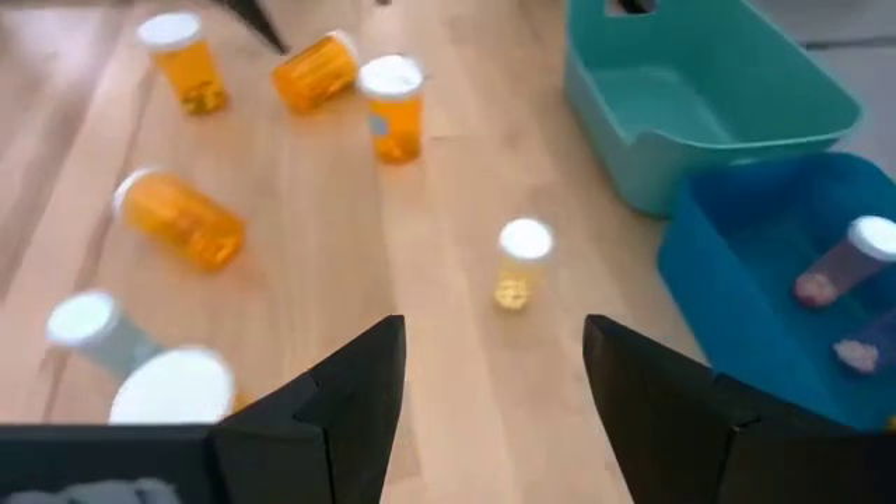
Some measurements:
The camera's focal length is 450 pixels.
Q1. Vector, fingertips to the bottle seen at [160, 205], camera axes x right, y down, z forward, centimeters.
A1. (-18.8, -4.9, 16.6)

